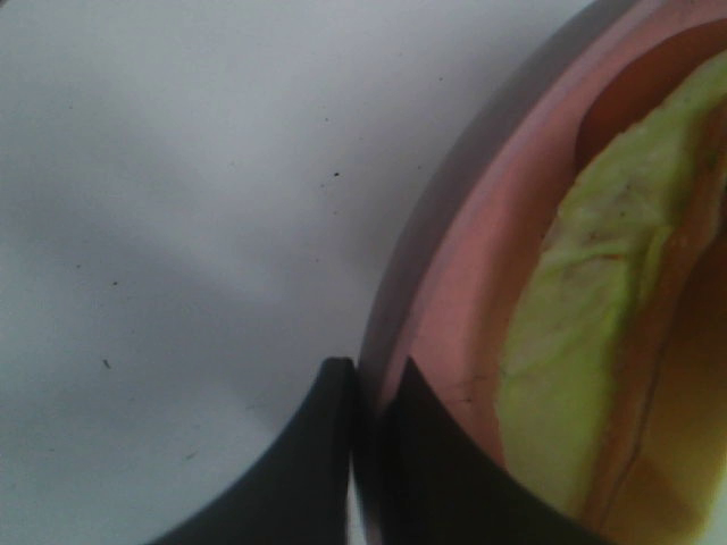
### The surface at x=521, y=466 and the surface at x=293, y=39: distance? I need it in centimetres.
The surface at x=521, y=466 and the surface at x=293, y=39 sit about 13.5 centimetres from each other.

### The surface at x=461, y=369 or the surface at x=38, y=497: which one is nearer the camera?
Between the surface at x=461, y=369 and the surface at x=38, y=497, the one more in the foreground is the surface at x=461, y=369.

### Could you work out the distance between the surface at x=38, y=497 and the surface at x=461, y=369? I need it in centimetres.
The 3D distance between the surface at x=38, y=497 and the surface at x=461, y=369 comes to 17.5 centimetres.

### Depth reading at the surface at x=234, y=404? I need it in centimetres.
The surface at x=234, y=404 sits 22.0 centimetres from the camera.

